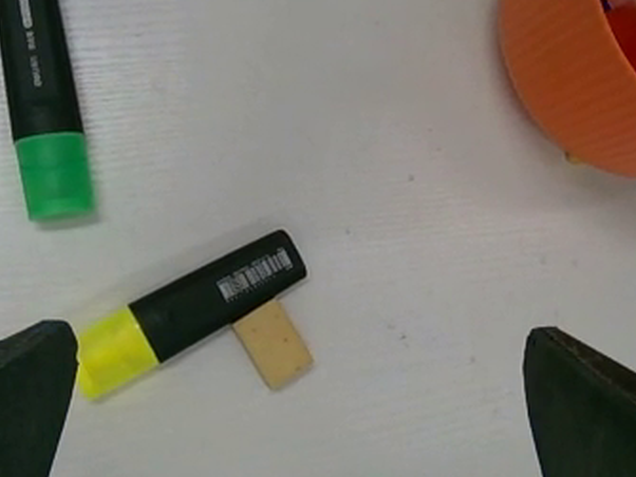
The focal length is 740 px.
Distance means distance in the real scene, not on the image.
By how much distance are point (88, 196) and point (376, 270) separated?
0.128 meters

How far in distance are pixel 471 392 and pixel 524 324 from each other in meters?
0.042

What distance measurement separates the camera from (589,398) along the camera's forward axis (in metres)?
0.111

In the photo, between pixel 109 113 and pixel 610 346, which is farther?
pixel 610 346

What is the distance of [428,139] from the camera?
0.348 meters

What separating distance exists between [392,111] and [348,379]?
124mm

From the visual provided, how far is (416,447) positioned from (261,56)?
0.189 meters

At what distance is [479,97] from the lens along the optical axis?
0.356m

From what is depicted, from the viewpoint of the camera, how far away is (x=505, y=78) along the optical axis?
360mm

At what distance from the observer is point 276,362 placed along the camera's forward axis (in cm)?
31.2

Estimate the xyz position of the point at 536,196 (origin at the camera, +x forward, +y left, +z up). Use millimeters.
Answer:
(358, -106, 20)

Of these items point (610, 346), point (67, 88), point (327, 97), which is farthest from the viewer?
point (610, 346)

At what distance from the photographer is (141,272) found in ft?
1.022

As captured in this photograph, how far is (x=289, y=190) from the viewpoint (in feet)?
1.082

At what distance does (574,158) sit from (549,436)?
0.256 meters

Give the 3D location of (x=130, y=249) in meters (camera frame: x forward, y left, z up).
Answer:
(0.311, 0.079, -0.005)

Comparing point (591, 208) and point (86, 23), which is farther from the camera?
point (591, 208)

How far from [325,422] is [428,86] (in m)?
0.162

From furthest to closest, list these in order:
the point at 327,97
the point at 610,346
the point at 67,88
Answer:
the point at 610,346, the point at 327,97, the point at 67,88

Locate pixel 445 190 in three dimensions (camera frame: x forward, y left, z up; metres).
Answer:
(0.347, -0.059, 0.022)

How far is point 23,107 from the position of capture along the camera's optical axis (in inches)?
11.53

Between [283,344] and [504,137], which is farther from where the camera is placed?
[504,137]

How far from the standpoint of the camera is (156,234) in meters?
0.314
